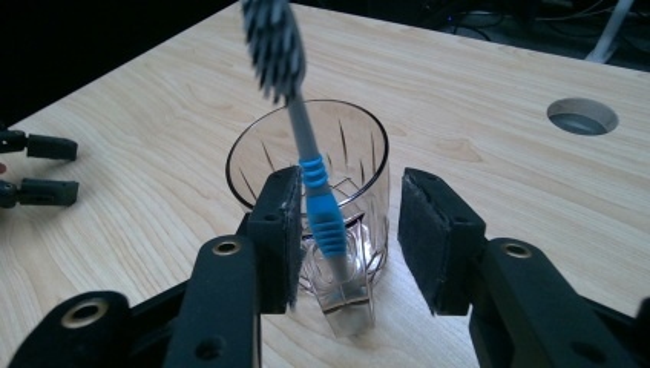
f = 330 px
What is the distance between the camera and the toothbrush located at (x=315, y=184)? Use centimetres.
Roughly 10.2 cm.
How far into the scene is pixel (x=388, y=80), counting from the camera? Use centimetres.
Somewhere near 35.6 cm.
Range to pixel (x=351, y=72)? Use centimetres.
37.8 cm, roughly.
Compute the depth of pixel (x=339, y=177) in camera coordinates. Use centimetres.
It's 21.3 cm away.
